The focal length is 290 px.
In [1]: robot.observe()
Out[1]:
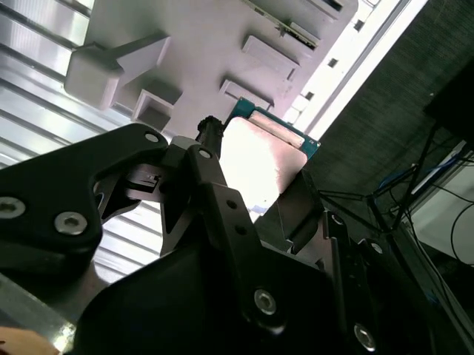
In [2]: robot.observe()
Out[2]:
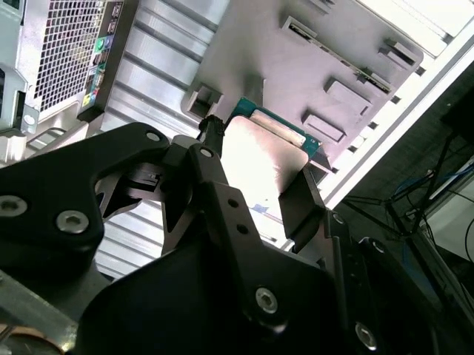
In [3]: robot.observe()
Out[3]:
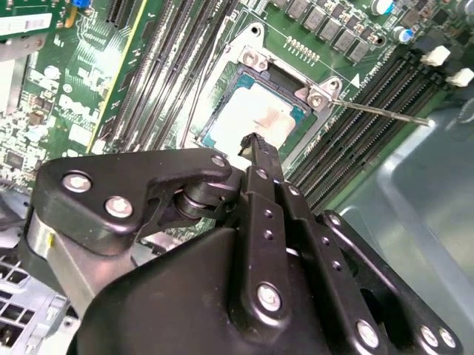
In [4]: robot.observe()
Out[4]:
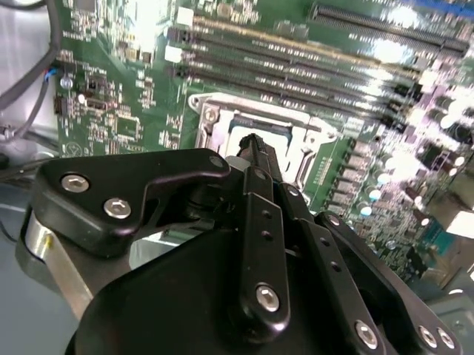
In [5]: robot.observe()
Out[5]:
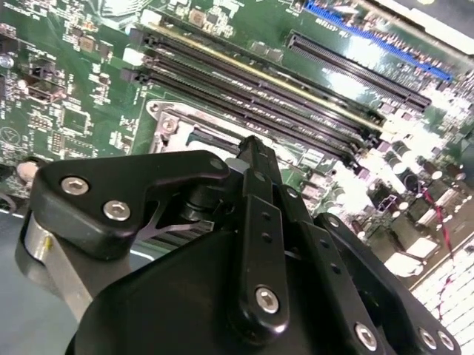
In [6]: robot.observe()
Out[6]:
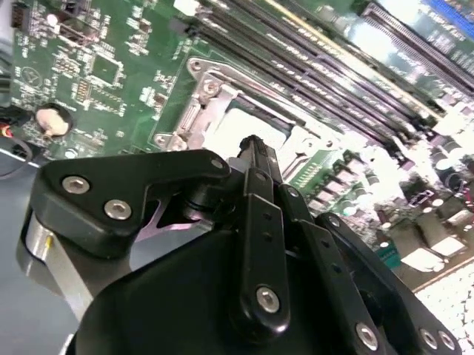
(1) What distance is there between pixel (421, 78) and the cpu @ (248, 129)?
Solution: 9.9 centimeters
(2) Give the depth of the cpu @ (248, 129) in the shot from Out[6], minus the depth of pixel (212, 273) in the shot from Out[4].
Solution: 10.4 centimeters
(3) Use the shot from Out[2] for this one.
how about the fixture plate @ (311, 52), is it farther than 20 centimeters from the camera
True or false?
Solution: true
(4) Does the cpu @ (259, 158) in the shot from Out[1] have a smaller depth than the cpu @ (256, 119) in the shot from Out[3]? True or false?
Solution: true
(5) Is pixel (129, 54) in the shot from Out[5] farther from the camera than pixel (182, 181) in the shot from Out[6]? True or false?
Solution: true
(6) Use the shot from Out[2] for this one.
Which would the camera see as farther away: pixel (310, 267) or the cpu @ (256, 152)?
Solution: the cpu @ (256, 152)
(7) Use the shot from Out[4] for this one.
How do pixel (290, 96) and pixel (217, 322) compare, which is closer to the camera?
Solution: pixel (217, 322)
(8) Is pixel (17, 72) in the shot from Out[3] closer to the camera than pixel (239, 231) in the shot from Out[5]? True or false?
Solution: false
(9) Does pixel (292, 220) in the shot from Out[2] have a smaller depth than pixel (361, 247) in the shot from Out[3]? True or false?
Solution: false
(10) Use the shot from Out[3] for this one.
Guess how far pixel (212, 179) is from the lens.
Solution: 11.0 centimeters
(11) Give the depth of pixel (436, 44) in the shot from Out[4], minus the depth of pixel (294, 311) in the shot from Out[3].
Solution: 9.3 centimeters
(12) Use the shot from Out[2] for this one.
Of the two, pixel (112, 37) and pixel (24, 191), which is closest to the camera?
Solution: pixel (24, 191)
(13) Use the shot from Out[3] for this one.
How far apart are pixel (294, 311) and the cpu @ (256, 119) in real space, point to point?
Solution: 12.8 centimeters
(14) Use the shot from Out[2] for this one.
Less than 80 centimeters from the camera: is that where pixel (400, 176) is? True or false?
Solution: false
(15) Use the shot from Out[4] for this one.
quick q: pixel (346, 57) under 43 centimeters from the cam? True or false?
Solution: true
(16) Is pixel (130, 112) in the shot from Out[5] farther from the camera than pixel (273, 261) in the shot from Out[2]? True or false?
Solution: true
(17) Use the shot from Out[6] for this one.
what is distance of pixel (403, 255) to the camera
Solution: 20.9 centimeters
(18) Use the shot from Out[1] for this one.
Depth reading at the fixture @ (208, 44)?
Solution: 28.9 centimeters
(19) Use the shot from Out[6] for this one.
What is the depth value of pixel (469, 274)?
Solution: 19.0 centimeters
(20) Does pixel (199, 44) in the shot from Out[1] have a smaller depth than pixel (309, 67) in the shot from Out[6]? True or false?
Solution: false
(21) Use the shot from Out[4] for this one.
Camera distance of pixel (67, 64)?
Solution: 19.2 centimeters
